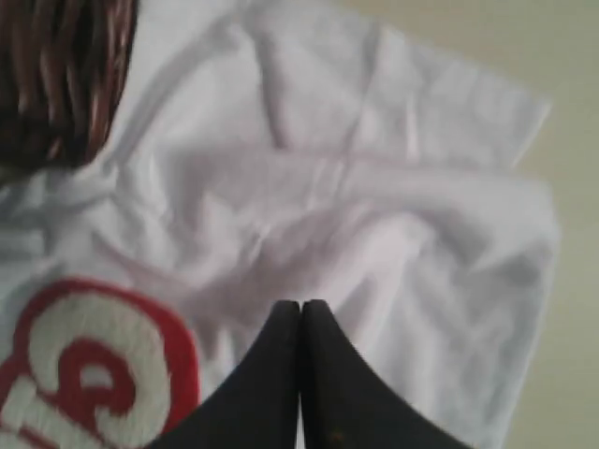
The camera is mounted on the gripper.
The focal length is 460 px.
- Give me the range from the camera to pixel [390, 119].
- approx. 0.174 m
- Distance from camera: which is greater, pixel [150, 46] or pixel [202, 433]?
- pixel [150, 46]
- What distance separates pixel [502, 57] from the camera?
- approx. 0.169 m
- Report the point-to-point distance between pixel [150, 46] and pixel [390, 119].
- approx. 0.095 m
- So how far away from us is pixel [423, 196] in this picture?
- approx. 0.174 m
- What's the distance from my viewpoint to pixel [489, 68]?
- approx. 0.170 m
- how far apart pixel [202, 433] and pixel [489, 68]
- approx. 0.158 m
